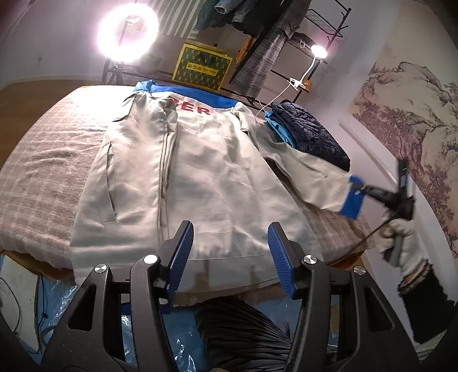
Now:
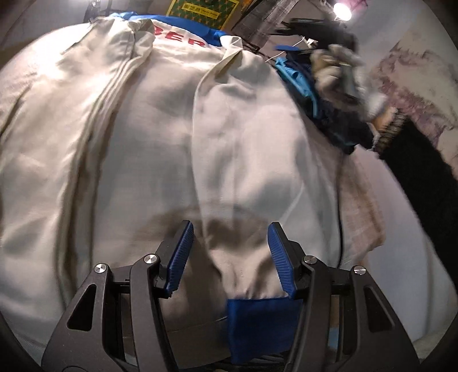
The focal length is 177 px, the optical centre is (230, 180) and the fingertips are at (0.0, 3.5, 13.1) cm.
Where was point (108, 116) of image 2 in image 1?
[167, 170]
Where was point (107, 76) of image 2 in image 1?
[158, 146]
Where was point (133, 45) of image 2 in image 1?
[167, 123]
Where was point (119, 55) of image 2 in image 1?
[160, 130]
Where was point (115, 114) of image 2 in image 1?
[169, 168]
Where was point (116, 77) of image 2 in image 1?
[164, 147]
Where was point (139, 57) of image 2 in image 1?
[173, 133]
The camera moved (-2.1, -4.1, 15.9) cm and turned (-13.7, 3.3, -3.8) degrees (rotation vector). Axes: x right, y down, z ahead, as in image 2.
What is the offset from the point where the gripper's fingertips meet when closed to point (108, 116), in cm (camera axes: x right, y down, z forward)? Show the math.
Match in image 1: (167, 170)
Lens distortion: too large to triangulate
Depth ≈ 11.4 cm
Right of the camera ≈ -10.0 cm
Down from the camera ≈ -5.4 cm
From the fingertips = (right, down, depth) − fingertips = (-10.0, -5.4, 11.4) − (0.0, 3.5, 13.1) = (-10.0, -8.9, -1.7) cm
Would the fingertips close on that exact spot? no
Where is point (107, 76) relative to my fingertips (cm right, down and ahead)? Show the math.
Match in image 1: (158, 146)
Lens distortion: too large to triangulate
Depth ≈ 12.6 cm
Right of the camera ≈ -12.7 cm
Down from the camera ≈ -10.8 cm
From the fingertips = (right, down, depth) − fingertips = (-12.7, -10.8, 12.6) − (0.0, 3.5, 13.1) = (-12.7, -14.3, -0.5) cm
Would the fingertips close on that exact spot? no
